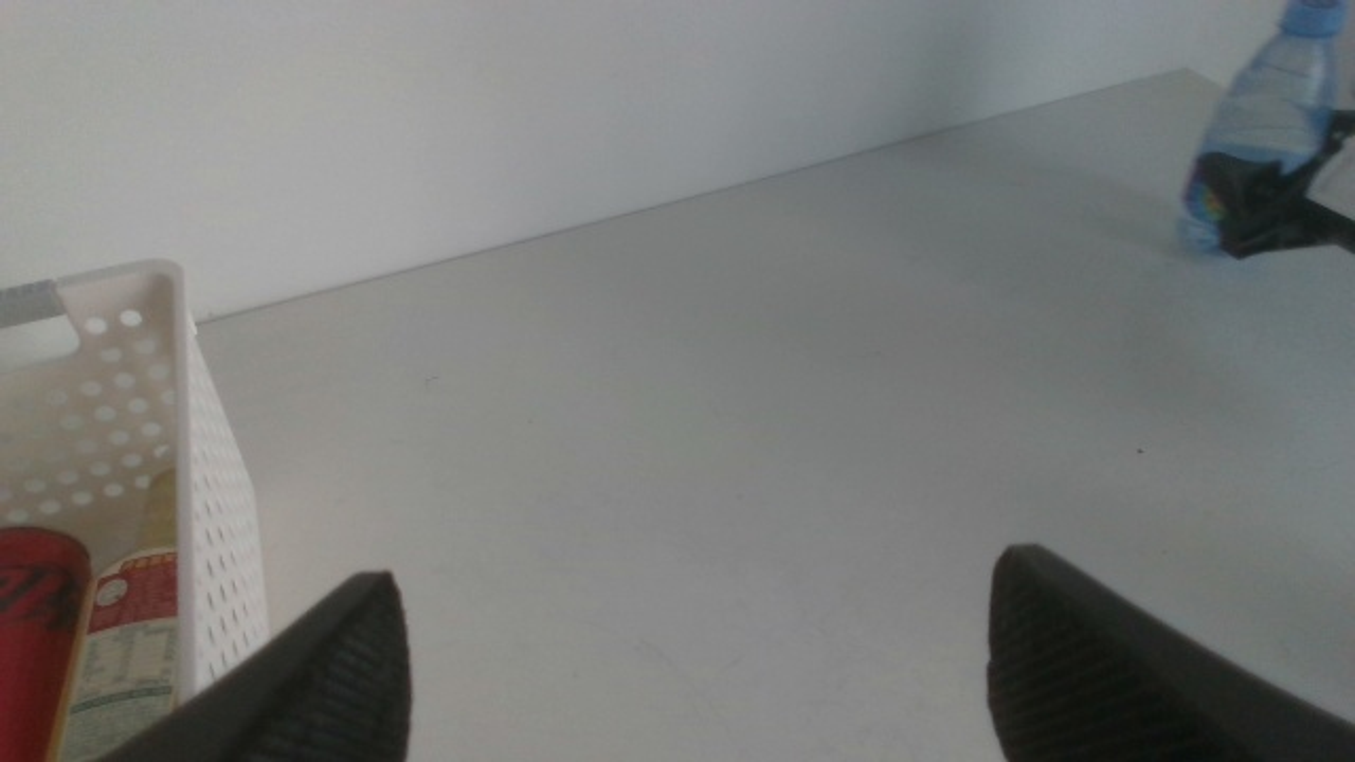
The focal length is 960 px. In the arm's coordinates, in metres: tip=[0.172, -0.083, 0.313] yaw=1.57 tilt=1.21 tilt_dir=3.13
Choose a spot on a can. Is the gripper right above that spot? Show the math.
Can: at (39, 633)
Spot straight below the gripper: below the image
Gap right in the image ≈ -0.262 m
Gap up in the image ≈ 0.160 m
Image right, in the arm's axes = (cos(yaw), sin(yaw)) = (cos(1.57), sin(1.57)) = (0.001, 1.000)
Image up, in the arm's axes = (-sin(yaw), cos(yaw)) = (-1.000, 0.001)
Move = gap right · image right + gap up · image up = -0.262 · (0.001, 1.000) + 0.160 · (-1.000, 0.001) = (-0.160, -0.262) m
Target = tip + move = (0.172, -0.083) + (-0.160, -0.262) = (0.012, -0.345) m
Distance to move = √((-0.160)² + (-0.262)²) = 0.307 m
Lined up (within 0.02 m)? 0.307 ≥ 0.02, so no
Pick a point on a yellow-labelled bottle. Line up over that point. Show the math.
Yellow-labelled bottle: at (130, 633)
Spot straight below the gripper: below the image
Gap right in the image ≈ -0.206 m
Gap up in the image ≈ 0.142 m
Image right, in the arm's axes = (cos(yaw), sin(yaw)) = (cos(1.57), sin(1.57)) = (0.001, 1.000)
Image up, in the arm's axes = (-sin(yaw), cos(yaw)) = (-1.000, 0.001)
Move = gap right · image right + gap up · image up = -0.206 · (0.001, 1.000) + 0.142 · (-1.000, 0.001) = (-0.142, -0.206) m
Target = tip + move = (0.172, -0.083) + (-0.142, -0.206) = (0.030, -0.289) m
Distance to move = √((-0.142)² + (-0.206)²) = 0.250 m
Lined up before moving (within 0.02 m)? 0.250 ≥ 0.02, so no
